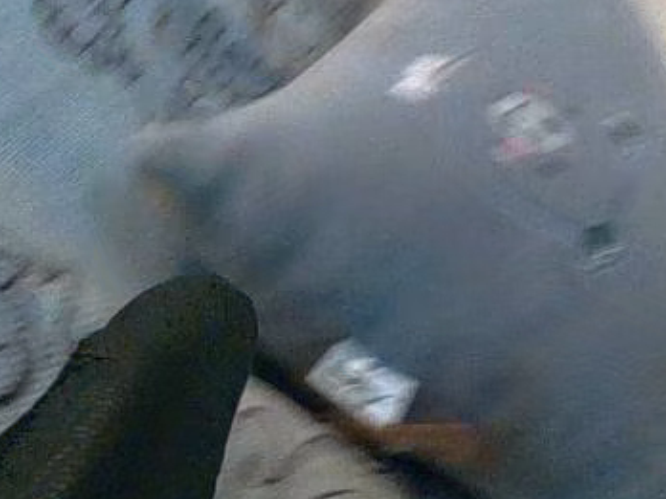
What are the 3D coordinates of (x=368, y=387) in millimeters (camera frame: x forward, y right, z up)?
(247, 11, -44)

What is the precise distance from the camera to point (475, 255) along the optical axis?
0.242m

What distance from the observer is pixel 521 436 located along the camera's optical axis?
26.2 cm

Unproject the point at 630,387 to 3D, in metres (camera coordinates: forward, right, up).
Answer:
(0.260, 0.103, -0.048)

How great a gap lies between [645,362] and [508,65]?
122 mm

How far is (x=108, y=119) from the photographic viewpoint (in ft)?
0.837

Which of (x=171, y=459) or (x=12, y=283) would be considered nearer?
(x=171, y=459)

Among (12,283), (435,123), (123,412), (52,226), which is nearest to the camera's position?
(123,412)

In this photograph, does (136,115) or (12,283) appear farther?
(136,115)

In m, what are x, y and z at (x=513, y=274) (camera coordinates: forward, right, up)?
(0.244, 0.057, -0.008)

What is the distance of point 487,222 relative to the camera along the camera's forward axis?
0.246 meters

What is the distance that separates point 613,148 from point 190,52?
163 millimetres

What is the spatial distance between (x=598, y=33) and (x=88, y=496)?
13.13 inches

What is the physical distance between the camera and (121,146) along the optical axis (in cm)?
25.6

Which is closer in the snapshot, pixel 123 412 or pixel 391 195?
pixel 123 412

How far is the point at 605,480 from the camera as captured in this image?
0.271 metres

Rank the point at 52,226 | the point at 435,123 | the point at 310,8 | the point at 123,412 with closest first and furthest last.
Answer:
the point at 123,412 → the point at 52,226 → the point at 435,123 → the point at 310,8

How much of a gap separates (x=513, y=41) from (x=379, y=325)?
0.458 ft

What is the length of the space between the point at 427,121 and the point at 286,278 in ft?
0.231

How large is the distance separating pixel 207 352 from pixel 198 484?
0.014 metres

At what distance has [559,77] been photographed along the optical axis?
0.300m

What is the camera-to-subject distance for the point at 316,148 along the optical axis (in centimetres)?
24.7

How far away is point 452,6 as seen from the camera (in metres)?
0.330
